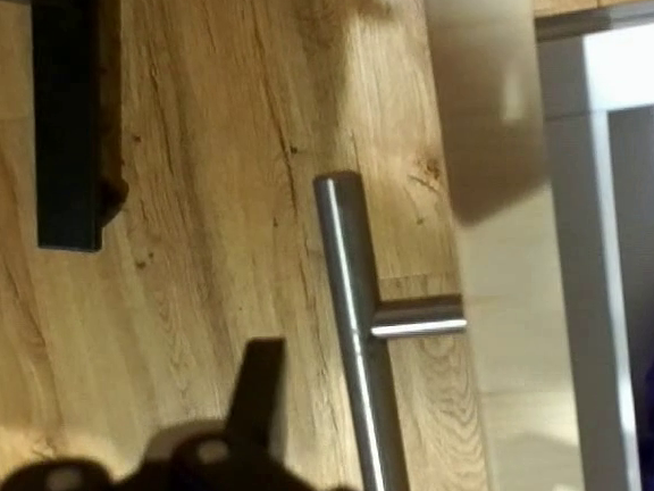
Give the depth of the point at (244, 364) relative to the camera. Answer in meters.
The point at (244, 364) sits about 0.144 meters away.

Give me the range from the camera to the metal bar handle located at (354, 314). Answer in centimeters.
That's 20.6 centimeters.

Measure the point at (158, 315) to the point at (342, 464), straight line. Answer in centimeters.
I get 29.3 centimeters.

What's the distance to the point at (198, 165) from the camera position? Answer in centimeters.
The point at (198, 165) sits about 99.0 centimeters away.

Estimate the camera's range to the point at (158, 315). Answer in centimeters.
Around 103.0 centimeters.

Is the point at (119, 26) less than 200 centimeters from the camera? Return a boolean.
True

